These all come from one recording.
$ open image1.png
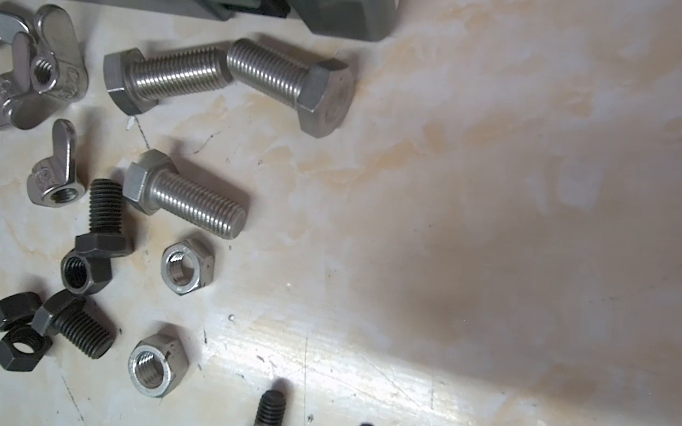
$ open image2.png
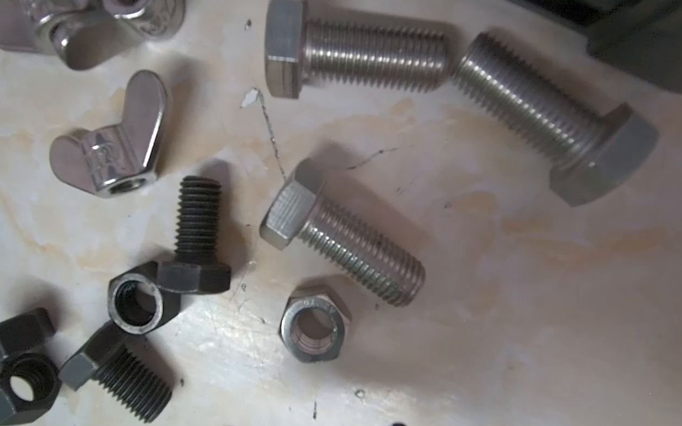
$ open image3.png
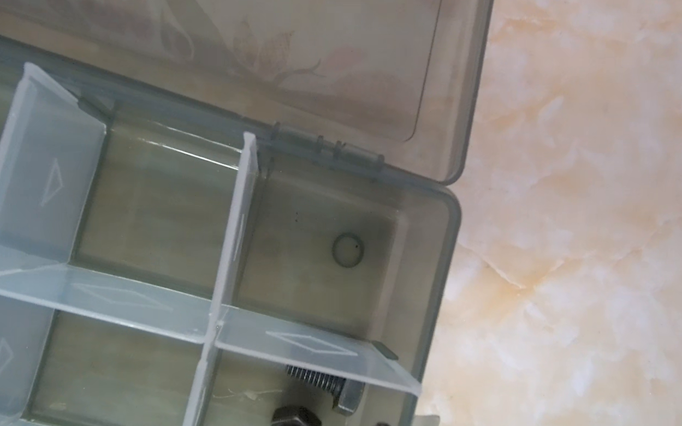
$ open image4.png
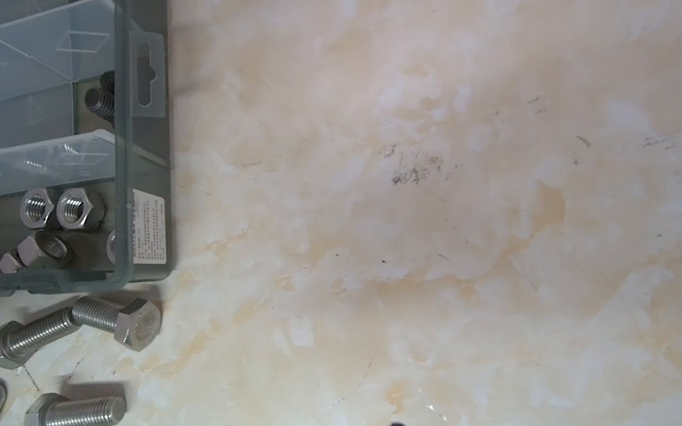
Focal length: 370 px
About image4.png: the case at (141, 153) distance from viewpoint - 18.6 centimetres
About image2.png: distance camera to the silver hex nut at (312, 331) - 12.4 centimetres
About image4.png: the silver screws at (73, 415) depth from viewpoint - 19.1 centimetres
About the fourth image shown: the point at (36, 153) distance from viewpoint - 17.8 centimetres
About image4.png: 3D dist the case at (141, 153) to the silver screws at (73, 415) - 14.5 centimetres
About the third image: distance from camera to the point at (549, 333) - 19.7 centimetres
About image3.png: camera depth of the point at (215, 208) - 16.6 centimetres
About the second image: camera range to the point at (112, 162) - 10.9 centimetres
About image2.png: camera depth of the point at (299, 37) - 9.9 centimetres
